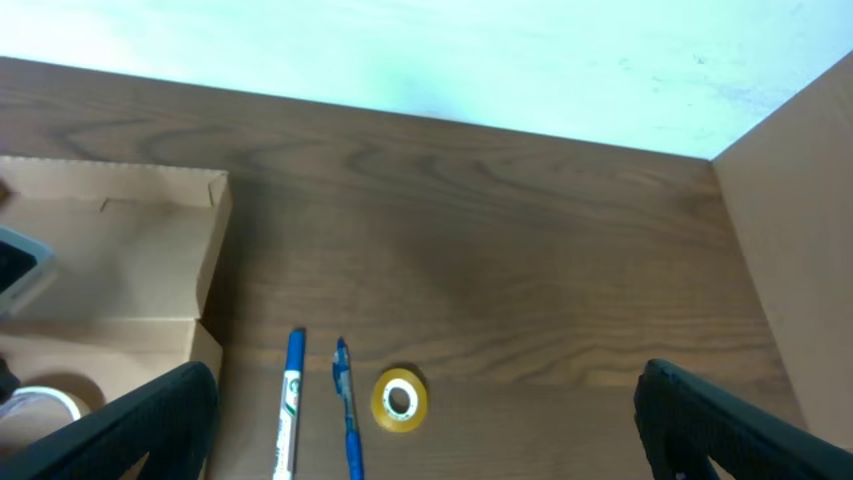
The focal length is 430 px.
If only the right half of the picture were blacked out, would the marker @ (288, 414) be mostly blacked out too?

No.

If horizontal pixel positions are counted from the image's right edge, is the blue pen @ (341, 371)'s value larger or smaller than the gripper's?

Larger.

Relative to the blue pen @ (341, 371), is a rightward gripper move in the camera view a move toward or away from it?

Away from.

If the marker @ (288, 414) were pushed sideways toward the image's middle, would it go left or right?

Right.

